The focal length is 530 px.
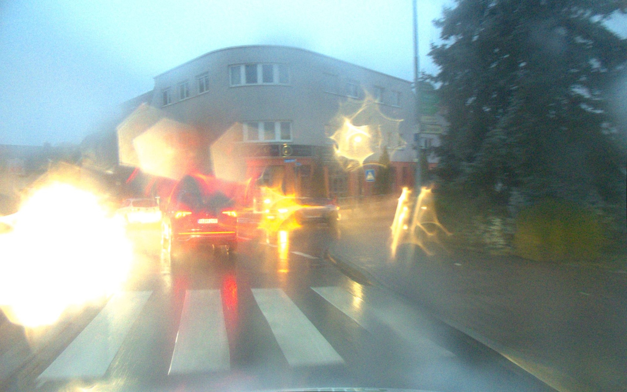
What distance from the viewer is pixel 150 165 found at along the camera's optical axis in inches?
1728

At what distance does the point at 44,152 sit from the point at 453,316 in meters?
6.61

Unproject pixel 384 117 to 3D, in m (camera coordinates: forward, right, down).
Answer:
(43.95, 5.53, -5.97)

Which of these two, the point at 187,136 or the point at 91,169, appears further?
the point at 91,169

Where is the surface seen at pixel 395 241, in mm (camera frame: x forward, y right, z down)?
(14749, 2152, 1299)

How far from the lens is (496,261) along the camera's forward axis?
10466 millimetres

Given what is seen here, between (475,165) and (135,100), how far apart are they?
4176 cm

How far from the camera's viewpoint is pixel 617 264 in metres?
9.48

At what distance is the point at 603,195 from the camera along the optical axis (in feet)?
45.6

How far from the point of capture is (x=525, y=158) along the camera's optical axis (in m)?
14.0

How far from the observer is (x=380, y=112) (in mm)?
43523

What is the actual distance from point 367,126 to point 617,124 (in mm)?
25927

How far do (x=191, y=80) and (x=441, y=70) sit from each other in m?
24.9

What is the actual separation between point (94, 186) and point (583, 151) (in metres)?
57.4

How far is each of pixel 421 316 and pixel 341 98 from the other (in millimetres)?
32957

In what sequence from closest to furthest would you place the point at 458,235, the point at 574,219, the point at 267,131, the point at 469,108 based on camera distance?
the point at 574,219 → the point at 458,235 → the point at 469,108 → the point at 267,131

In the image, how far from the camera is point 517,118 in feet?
43.1

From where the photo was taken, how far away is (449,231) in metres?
16.7

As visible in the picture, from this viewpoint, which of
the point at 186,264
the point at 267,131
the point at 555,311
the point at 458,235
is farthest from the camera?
the point at 267,131

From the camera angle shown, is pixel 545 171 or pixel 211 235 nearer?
pixel 211 235

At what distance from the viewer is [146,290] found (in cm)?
832

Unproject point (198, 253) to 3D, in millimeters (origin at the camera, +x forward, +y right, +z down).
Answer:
(13133, -2991, 1454)

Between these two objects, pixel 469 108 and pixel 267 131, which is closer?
pixel 469 108
